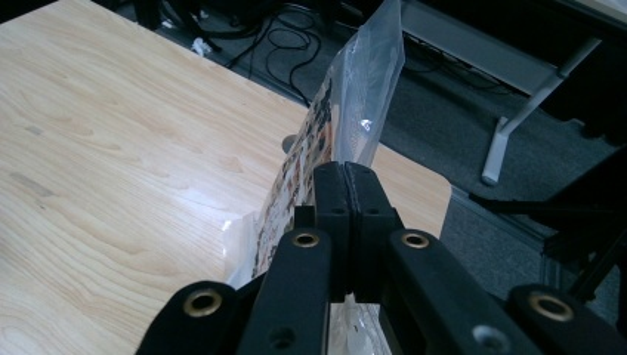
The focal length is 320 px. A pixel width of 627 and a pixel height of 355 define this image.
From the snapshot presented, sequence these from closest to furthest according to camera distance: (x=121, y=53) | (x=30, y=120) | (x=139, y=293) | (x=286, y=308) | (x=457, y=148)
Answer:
(x=286, y=308), (x=139, y=293), (x=30, y=120), (x=121, y=53), (x=457, y=148)

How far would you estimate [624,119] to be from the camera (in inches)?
62.68

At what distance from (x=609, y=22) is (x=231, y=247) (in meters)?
1.29

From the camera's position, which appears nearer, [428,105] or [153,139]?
[153,139]

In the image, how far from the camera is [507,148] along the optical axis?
5.008 feet

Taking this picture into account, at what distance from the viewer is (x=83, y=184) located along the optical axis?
409mm

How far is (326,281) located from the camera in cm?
6.1

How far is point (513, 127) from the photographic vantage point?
1464 millimetres

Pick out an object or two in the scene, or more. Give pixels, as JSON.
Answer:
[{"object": "clamped bag", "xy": [365, 82]}]

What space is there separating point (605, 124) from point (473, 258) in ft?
3.96

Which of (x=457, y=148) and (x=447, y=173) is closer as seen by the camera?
(x=447, y=173)

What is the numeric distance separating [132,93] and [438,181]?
509mm

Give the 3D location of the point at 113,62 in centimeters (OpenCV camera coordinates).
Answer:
(-33.5, -19.2, 53.5)

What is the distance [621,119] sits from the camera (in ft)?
5.25

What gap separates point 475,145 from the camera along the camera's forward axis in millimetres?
1497

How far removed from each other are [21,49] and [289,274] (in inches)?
26.99

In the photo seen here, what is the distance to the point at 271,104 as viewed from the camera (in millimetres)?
548

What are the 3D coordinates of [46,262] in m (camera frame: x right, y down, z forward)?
(-0.294, 0.094, 0.352)
